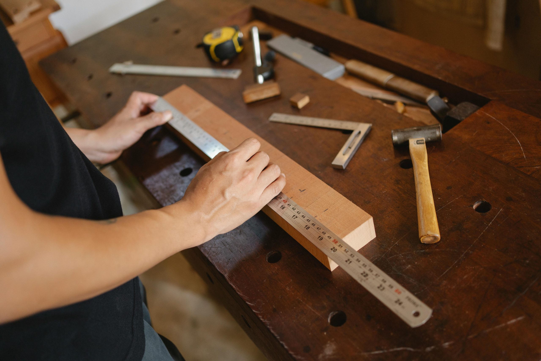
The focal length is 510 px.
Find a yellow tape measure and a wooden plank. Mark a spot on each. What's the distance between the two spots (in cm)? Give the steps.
Yellow tape measure: pixel (223, 43), depth ≈ 119.0 cm
Wooden plank: pixel (295, 176), depth ≈ 85.1 cm
Difference in the image plane ≈ 34.8 cm
Depth difference = 119.0 - 85.1 = 33.9 cm
Total distance = √(difference in the image plane² + depth difference²) = √(34.8² + 33.9²) = 48.6 cm
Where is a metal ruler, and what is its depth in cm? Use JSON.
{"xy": [318, 234], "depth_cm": 73.1}
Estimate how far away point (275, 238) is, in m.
0.81
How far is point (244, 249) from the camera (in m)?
0.81
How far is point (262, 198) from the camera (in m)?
0.79
